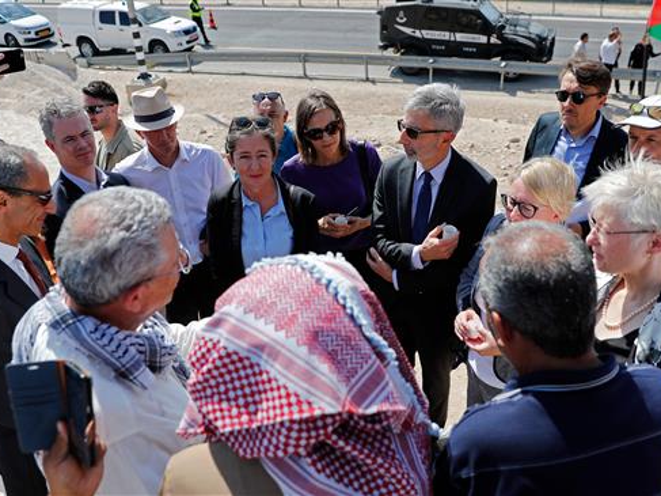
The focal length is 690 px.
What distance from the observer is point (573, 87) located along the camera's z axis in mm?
4842

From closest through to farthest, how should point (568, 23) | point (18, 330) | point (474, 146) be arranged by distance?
point (18, 330) → point (474, 146) → point (568, 23)

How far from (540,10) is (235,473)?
91.6 feet

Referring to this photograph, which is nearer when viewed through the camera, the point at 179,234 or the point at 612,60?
the point at 179,234

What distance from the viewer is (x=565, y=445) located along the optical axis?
186 cm

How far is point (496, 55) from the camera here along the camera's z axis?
17558mm

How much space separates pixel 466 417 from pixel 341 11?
27.7 metres

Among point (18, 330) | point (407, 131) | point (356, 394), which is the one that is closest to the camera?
point (356, 394)

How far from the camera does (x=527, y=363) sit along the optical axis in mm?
2009

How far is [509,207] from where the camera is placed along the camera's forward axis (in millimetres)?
3567

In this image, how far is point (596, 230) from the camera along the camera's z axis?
2.81m

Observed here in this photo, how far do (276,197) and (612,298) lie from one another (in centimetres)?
208

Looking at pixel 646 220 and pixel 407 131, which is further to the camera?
pixel 407 131

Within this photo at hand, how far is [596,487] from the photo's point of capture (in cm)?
188

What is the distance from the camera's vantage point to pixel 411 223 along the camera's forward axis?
413cm

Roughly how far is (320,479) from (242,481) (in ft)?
0.72

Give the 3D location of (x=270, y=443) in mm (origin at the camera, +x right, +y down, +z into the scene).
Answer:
(-146, 480, 1692)

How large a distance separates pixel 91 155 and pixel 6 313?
1.83m

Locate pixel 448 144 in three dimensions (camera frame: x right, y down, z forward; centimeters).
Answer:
(69, -60, 398)

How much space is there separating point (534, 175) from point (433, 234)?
2.16 ft

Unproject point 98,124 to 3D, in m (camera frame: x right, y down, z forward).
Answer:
(-1.90, -1.01, 5.69)

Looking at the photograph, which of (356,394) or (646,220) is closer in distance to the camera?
(356,394)

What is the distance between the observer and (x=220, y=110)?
46.7 feet
